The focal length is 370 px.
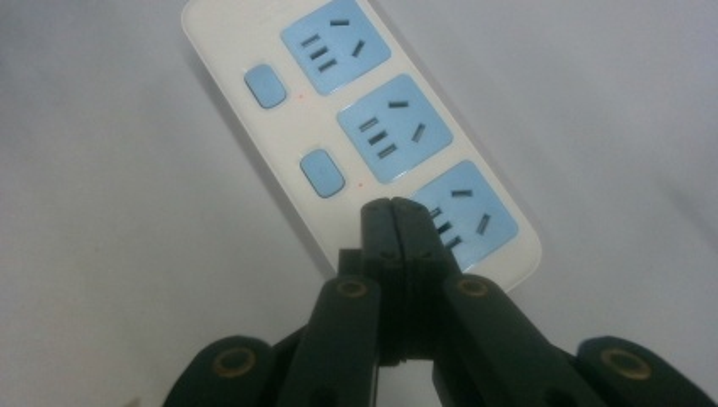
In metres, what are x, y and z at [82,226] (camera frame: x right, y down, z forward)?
(-0.124, 0.010, 0.163)

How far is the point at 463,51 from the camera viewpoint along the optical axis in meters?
0.180

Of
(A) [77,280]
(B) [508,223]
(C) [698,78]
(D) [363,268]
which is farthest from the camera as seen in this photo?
(C) [698,78]

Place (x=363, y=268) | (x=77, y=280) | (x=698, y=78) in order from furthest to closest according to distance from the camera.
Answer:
(x=698, y=78)
(x=77, y=280)
(x=363, y=268)

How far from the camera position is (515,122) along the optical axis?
6.88 inches

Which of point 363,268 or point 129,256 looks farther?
point 129,256

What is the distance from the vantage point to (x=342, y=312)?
6.5 cm

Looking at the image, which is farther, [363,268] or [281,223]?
[281,223]

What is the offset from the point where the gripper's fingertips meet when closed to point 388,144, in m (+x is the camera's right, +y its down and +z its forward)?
(0.003, -0.029, 0.029)

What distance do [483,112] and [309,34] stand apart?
8.8cm

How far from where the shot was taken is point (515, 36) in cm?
18.2

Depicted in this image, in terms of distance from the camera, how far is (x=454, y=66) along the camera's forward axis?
17.8 centimetres

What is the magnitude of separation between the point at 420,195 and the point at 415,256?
6.1cm

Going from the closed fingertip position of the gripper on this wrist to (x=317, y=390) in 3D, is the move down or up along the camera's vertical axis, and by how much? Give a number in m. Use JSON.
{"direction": "down", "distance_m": 0.019}

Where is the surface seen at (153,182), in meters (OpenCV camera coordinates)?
(-0.094, -0.010, 0.167)

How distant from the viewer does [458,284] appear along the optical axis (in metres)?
0.073

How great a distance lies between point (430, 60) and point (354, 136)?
68 millimetres

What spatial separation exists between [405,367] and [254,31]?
15.3cm

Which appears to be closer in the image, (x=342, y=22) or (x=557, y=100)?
(x=342, y=22)

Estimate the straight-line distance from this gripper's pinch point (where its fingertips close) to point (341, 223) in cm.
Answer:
2.9

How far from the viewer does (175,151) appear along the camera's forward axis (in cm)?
17.0

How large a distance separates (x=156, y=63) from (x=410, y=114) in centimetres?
12.6

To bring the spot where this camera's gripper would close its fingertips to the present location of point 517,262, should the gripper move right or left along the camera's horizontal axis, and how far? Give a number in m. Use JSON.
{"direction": "right", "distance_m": 0.050}

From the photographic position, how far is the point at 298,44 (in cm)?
14.8

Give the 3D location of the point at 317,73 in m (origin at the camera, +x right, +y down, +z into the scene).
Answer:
(-0.016, -0.051, 0.146)

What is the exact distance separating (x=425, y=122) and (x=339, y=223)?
0.051 m

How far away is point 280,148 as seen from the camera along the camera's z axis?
14.2cm
